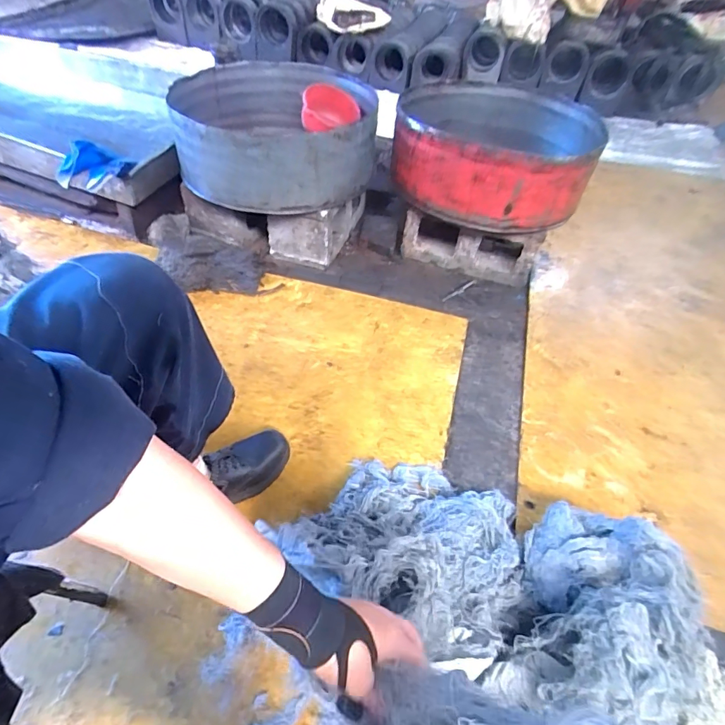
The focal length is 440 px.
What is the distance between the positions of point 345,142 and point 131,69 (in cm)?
135.6

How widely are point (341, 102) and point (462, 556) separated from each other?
1.344m

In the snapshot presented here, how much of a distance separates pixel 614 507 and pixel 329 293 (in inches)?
32.23

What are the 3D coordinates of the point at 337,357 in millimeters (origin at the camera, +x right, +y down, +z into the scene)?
(-59, -11, 1043)

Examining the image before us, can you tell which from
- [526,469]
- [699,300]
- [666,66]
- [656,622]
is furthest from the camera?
[666,66]

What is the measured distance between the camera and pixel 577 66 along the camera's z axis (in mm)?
2230

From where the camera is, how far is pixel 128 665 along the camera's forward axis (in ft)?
2.045

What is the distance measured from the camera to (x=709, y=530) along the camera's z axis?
804mm

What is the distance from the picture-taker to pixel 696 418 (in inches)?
38.63

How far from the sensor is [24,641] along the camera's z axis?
0.633 metres

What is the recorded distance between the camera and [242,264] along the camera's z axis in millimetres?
1209

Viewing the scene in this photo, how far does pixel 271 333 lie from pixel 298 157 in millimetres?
426

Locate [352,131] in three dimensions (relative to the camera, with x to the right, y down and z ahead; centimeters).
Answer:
(-2.5, -55.1, 104.6)

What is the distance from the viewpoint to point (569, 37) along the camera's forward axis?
2.099 metres

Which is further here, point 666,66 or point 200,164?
point 666,66

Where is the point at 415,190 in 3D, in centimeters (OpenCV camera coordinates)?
(13.9, -45.3, 115.3)

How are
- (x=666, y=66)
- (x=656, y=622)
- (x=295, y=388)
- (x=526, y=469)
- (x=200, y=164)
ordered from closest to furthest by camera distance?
(x=656, y=622), (x=526, y=469), (x=295, y=388), (x=200, y=164), (x=666, y=66)

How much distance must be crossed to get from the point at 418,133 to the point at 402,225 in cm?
26.0

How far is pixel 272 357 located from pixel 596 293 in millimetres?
930

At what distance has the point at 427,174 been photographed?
110.5 cm

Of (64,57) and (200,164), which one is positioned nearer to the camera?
(200,164)

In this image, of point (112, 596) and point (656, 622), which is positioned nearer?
point (656, 622)

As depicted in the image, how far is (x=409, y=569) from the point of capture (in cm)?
59.7
